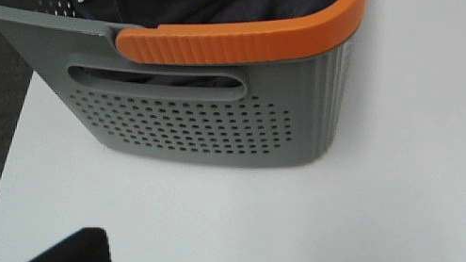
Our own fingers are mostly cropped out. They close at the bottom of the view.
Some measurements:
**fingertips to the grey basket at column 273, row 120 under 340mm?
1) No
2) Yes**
2

